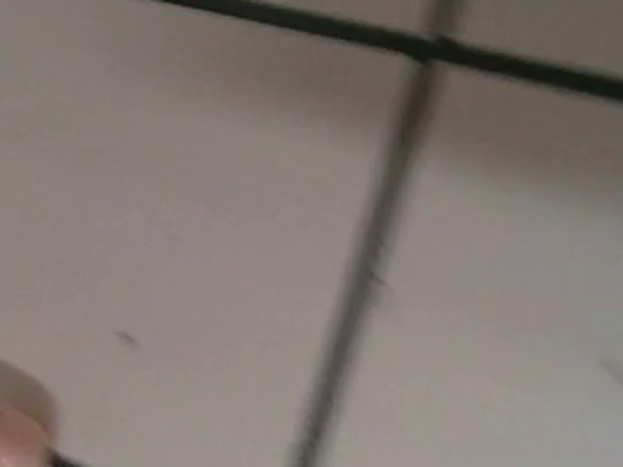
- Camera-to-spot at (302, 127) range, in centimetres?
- About 17.2 cm
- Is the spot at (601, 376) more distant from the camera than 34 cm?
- No
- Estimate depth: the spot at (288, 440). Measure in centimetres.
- About 17.3 cm
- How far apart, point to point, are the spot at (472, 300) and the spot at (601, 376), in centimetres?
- About 2.4 cm
